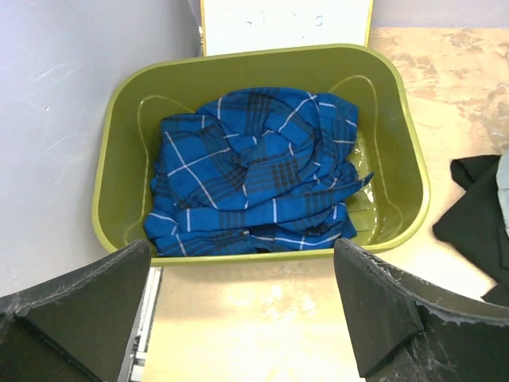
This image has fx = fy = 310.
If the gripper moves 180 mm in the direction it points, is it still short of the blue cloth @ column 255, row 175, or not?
yes
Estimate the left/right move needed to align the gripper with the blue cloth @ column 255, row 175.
The side offset from the fingertips to the blue cloth @ column 255, row 175 works out to 6 mm to the right.
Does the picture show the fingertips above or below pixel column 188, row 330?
In the picture, the fingertips are above pixel column 188, row 330.
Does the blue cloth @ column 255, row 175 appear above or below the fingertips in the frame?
The blue cloth @ column 255, row 175 appears above the fingertips in the frame.
